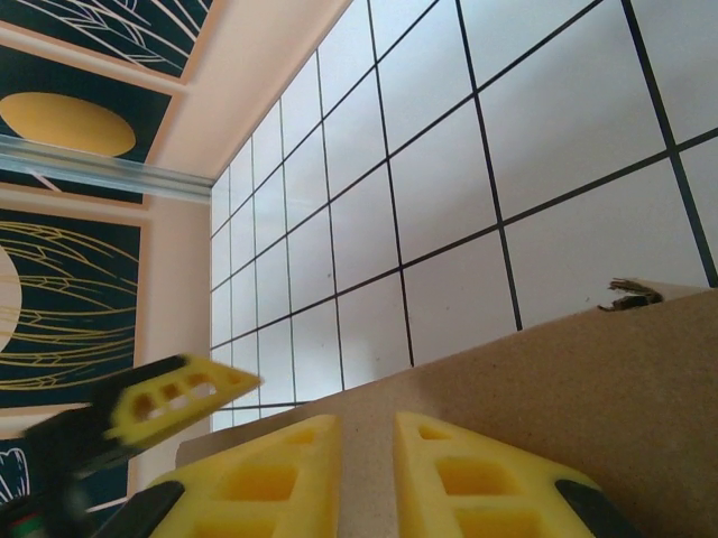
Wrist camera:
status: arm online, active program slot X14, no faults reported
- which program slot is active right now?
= slot X14
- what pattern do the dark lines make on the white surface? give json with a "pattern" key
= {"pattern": "grid"}
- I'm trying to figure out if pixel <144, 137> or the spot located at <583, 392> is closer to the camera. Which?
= spot located at <583, 392>
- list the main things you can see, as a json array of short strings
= ["yellow gripper fingers", "white tiles", "brown cardboard-like surface", "framed art prints", "another yellow gripper-like part"]
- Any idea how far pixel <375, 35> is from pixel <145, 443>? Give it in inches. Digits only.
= 15.6
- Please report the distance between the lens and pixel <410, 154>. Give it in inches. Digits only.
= 14.3
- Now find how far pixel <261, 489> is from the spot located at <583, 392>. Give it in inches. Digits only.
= 2.2
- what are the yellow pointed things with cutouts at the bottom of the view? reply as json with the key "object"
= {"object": "gripper fingers"}
